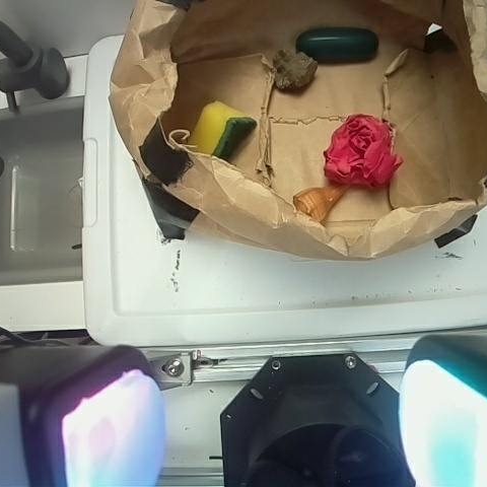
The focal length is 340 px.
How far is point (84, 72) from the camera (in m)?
0.32
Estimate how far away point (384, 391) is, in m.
0.25
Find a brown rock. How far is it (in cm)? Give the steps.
Location: (295, 66)
Opposite edges: (276, 68), (316, 68)
Size in pixels = 316 - 276 = 40 px
Actual size ≈ 3.4 cm
Depth = focal length × actual size / size in pixels = 340 × 3.4 / 40 = 28.9 cm
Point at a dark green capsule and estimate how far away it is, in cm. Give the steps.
Location: (329, 45)
Opposite edges: (296, 45), (377, 45)
Size in pixels = 377 - 296 = 81 px
Actual size ≈ 7.2 cm
Depth = focal length × actual size / size in pixels = 340 × 7.2 / 81 = 30.2 cm
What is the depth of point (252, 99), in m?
0.29
